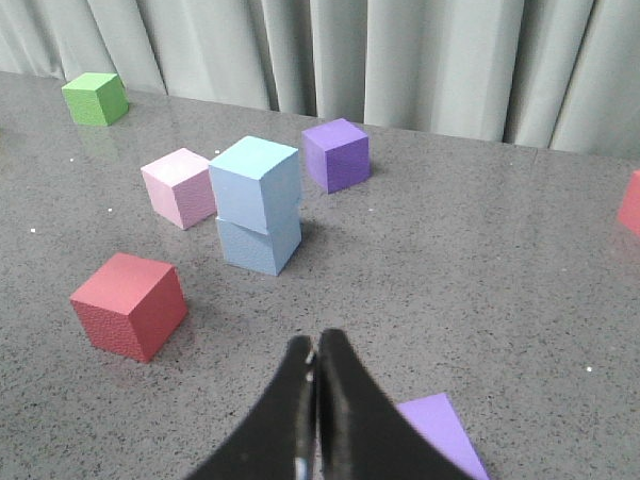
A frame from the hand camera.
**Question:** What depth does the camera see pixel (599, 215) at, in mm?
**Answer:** 564 mm

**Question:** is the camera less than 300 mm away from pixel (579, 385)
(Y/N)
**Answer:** N

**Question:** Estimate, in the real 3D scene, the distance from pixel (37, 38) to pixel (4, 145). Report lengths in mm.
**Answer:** 280 mm

